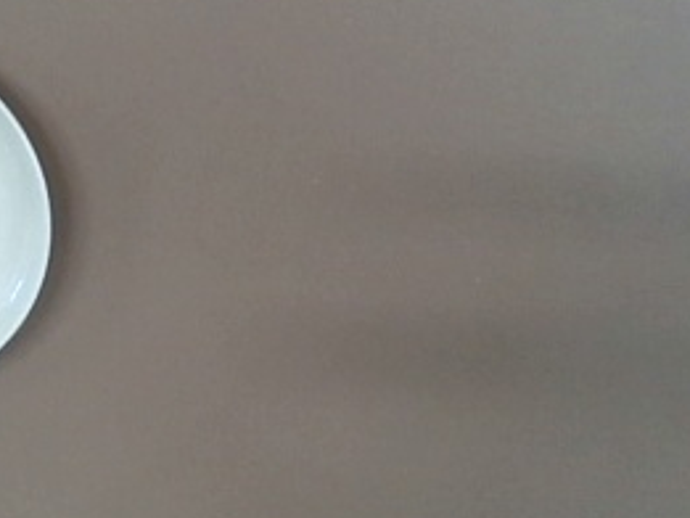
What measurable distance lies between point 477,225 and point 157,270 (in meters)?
0.176

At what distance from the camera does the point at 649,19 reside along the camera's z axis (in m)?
0.553

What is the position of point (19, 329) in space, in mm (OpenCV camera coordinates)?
(-181, 39, 553)

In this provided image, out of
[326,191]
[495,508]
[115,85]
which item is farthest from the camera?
[495,508]

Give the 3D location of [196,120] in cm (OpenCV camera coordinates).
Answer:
(-7.8, -7.3, 53.2)

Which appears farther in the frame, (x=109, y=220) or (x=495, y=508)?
(x=495, y=508)

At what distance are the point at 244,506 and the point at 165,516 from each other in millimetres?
47

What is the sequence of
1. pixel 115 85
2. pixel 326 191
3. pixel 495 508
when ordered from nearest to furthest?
pixel 115 85, pixel 326 191, pixel 495 508

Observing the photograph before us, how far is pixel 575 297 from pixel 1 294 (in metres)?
0.317

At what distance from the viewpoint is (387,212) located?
0.564m

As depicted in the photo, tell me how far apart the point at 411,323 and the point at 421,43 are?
15.6cm

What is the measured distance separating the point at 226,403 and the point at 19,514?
0.141 m

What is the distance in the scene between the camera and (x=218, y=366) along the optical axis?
577 millimetres

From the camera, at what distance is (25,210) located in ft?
1.710

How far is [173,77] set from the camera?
523 millimetres

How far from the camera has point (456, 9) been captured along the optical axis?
53.5 centimetres

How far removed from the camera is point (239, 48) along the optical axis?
524 millimetres

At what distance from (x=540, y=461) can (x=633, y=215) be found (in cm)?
15.4

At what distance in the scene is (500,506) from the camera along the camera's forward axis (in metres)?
0.630

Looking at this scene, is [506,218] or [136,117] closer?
[136,117]

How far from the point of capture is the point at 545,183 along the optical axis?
57.2 cm

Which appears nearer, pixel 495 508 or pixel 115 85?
pixel 115 85

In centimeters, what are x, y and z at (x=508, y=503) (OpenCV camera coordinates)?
(9.5, 14.4, 63.0)
